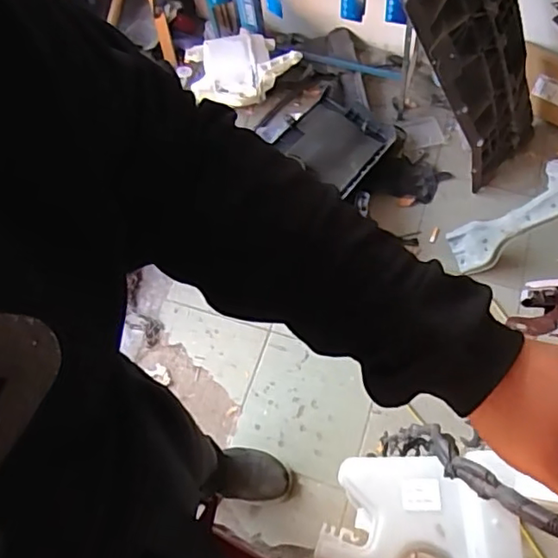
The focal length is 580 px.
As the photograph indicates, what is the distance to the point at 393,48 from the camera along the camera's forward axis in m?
1.766

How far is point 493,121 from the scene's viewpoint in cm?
148.6

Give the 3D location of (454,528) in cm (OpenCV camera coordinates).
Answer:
(18.3, 25.5, 61.6)

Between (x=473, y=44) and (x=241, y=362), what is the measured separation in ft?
3.166

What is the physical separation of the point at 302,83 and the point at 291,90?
0.040 m

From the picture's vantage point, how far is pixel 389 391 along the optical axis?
41.0 centimetres

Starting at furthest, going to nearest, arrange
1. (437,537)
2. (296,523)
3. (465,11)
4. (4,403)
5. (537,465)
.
(296,523)
(465,11)
(437,537)
(537,465)
(4,403)

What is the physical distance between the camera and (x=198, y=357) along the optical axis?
1.521 m

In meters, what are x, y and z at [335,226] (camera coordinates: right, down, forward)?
(0.037, -0.035, 0.372)

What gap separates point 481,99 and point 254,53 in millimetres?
667

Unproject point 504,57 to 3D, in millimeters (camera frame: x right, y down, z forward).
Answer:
(574, -563, 1377)

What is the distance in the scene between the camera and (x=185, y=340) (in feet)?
5.052

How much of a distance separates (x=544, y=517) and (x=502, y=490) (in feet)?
0.174

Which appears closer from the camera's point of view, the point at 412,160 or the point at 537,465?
the point at 537,465

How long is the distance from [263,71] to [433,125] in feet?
1.769

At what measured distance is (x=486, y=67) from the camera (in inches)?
53.57

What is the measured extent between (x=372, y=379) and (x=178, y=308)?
121.4cm

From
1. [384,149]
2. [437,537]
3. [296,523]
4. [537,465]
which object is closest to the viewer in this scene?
[537,465]

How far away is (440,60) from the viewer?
124.2cm

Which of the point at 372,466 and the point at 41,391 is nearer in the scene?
the point at 41,391

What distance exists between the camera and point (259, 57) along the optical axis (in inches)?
64.17

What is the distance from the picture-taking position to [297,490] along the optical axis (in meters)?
1.390
